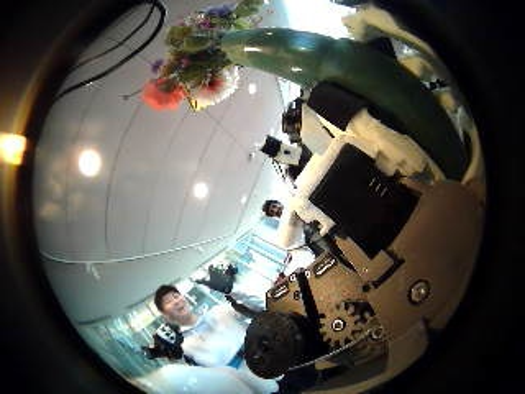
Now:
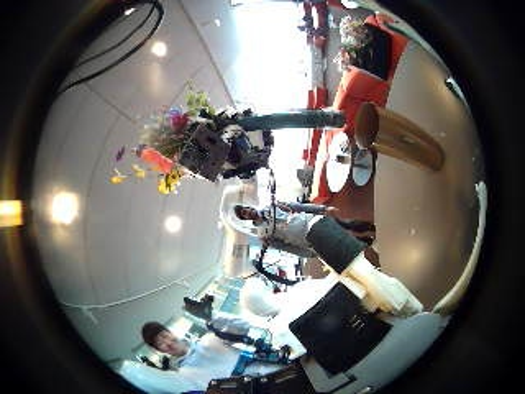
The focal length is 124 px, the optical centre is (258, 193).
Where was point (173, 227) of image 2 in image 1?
[200, 193]
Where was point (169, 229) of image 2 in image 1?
[196, 194]
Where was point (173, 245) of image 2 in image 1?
[197, 210]
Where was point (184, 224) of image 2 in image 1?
[211, 191]
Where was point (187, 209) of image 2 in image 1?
[217, 179]
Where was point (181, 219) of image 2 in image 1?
[209, 186]
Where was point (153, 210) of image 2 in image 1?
[184, 174]
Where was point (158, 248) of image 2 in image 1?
[182, 211]
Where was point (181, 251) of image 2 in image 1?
[203, 218]
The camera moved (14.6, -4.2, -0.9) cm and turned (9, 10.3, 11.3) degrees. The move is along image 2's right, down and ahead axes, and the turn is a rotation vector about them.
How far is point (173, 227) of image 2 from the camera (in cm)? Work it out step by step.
Match in image 1: (200, 193)
Lens distortion: too large to triangulate
Estimated depth ≈ 189.1 cm
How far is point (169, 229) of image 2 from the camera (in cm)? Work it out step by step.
Match in image 1: (196, 194)
Lens distortion: too large to triangulate
Estimated depth ≈ 181.8 cm
